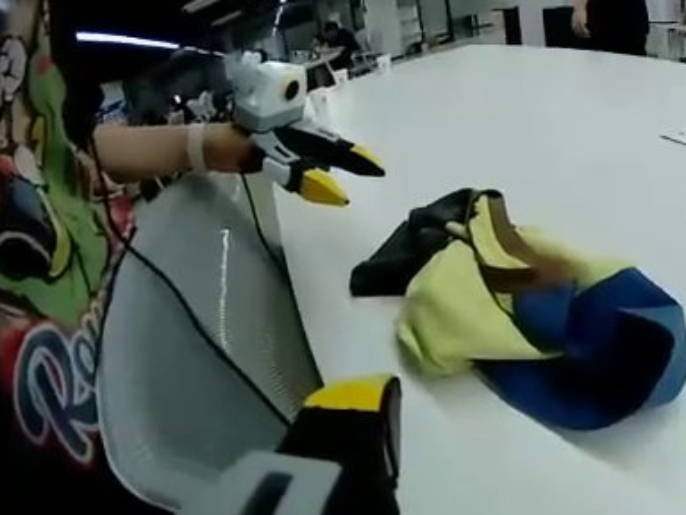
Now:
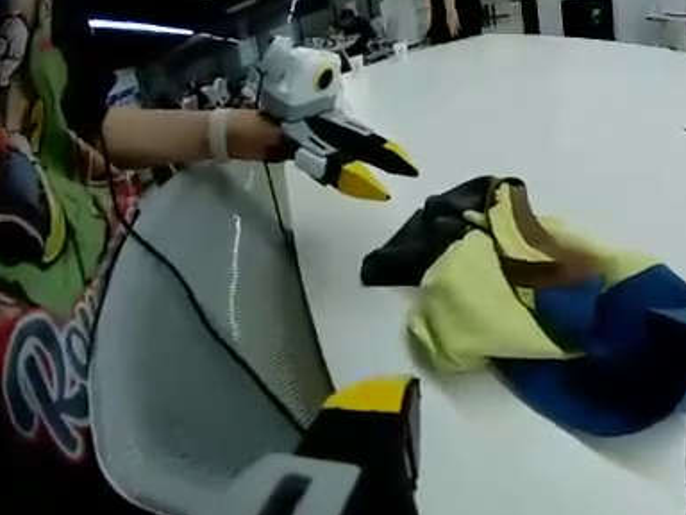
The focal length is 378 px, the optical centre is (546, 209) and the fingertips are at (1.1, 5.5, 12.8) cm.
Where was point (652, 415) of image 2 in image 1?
[623, 410]
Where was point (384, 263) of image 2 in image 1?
[373, 274]
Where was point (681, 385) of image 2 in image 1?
[649, 381]
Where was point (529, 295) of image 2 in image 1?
[508, 301]
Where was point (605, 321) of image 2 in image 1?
[580, 323]
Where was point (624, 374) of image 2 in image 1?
[597, 372]
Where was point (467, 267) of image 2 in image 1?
[448, 275]
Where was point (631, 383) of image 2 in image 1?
[604, 380]
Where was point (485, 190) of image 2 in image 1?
[465, 202]
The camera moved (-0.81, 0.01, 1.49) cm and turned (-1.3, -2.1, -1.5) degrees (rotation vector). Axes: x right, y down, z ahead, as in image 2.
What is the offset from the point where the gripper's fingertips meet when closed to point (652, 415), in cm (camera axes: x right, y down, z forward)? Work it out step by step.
In image 1: (623, 410)
Lens distortion: too large to triangulate
Estimated depth ≈ 18.3 cm
Right of the camera ≈ 5.9 cm
Down from the camera ≈ 11.5 cm
Offset = (right, down, depth) − fingertips = (5.9, 11.5, 18.3) − (1.1, 5.5, 12.8) = (4.8, 6.0, 5.5) cm
Between the fingers? no
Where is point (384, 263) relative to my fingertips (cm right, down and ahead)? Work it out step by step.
In image 1: (373, 274)
Lens distortion: too large to triangulate
Estimated depth ≈ 32.5 cm
Right of the camera ≈ -15.0 cm
Down from the camera ≈ 5.0 cm
Offset = (right, down, depth) − fingertips = (-15.0, 5.0, 32.5) − (1.1, 5.5, 12.8) = (-16.1, -0.5, 19.7) cm
Between the fingers? no
